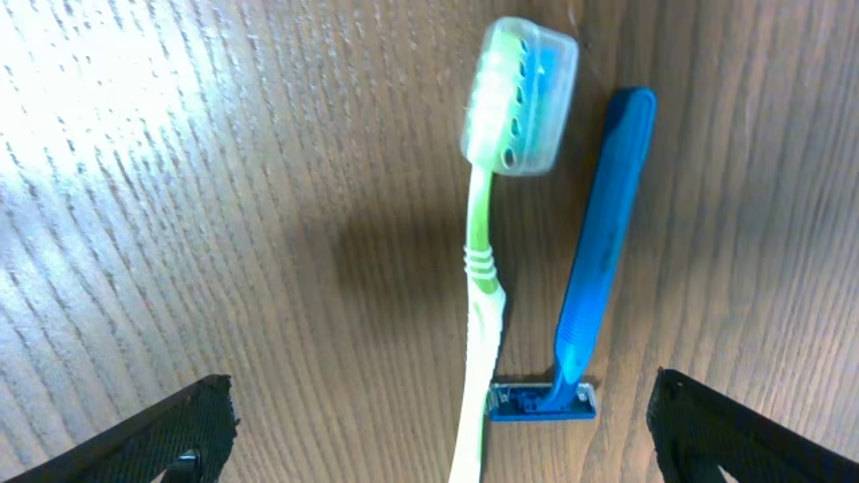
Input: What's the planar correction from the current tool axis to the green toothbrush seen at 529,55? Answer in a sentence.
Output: Go 0.024 metres right and 0.067 metres up.
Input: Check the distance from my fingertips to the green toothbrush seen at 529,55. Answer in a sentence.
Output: That's about 0.083 metres.
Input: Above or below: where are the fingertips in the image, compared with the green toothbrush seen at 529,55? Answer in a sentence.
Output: The fingertips appear below the green toothbrush seen at 529,55 in the image.
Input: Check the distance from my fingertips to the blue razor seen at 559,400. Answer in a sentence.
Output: That's about 0.071 metres.
